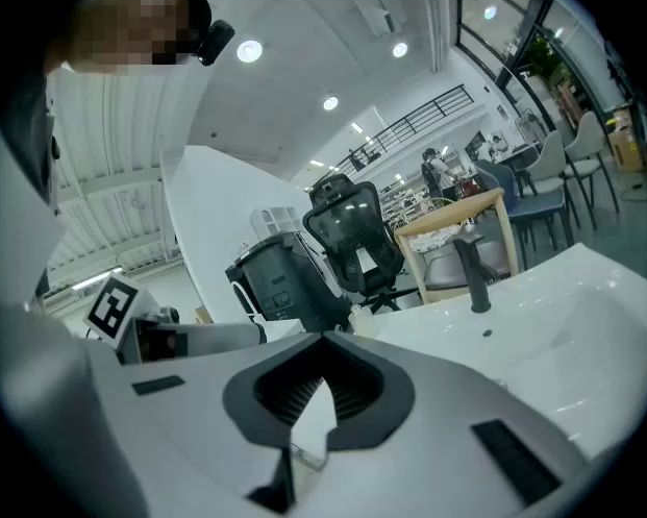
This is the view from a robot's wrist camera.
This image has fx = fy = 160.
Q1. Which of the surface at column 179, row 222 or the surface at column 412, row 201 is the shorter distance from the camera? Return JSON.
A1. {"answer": "surface at column 179, row 222"}

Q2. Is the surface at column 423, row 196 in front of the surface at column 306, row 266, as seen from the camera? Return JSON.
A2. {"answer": false}

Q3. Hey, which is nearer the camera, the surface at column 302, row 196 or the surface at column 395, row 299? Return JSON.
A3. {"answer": "surface at column 395, row 299"}

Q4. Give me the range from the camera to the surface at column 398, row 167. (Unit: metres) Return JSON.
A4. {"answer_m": 4.5}

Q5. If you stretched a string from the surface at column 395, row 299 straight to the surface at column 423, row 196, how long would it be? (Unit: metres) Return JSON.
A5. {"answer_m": 4.4}

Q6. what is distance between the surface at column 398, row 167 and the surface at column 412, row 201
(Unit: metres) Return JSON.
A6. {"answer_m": 1.3}

